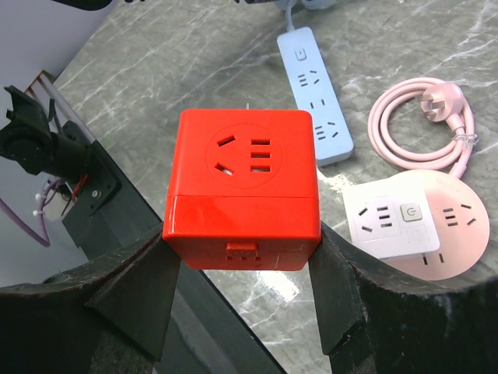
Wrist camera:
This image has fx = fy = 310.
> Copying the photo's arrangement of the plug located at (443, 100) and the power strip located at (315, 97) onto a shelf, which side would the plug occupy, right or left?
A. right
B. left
A. right
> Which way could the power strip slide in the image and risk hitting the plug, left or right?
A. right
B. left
A. right
